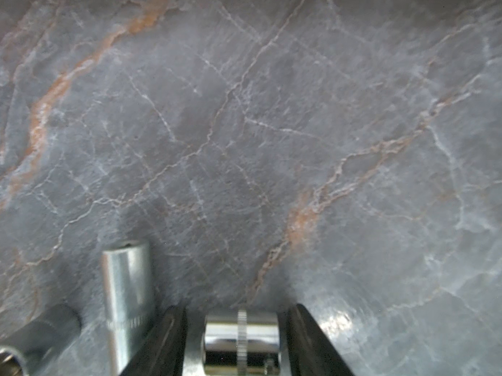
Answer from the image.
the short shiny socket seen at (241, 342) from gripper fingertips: 1.2 cm
